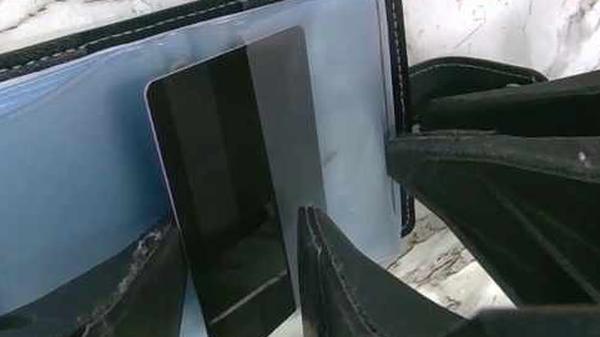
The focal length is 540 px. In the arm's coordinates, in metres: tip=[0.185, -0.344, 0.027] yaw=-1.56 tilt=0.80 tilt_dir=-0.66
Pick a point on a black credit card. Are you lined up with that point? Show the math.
Black credit card: at (235, 97)
Going straight down, the gripper lands at: (245, 219)
Offset right in the picture ≈ -0.004 m
Offset up in the picture ≈ 0.035 m
Picture right, in the arm's axes = (cos(yaw), sin(yaw)) = (cos(-1.56), sin(-1.56)) = (0.011, -1.000)
Picture up, in the arm's axes = (-sin(yaw), cos(yaw)) = (1.000, 0.011)
Move = offset right × picture right + offset up × picture up = -0.004 × (0.011, -1.000) + 0.035 × (1.000, 0.011) = (0.035, 0.004) m
Goal = tip + move = (0.185, -0.344) + (0.035, 0.004) = (0.220, -0.340) m
Length of the move = √(0.035² + 0.004²) = 0.035 m
Lined up (within 0.02 m)? 0.035 ≥ 0.02, so no
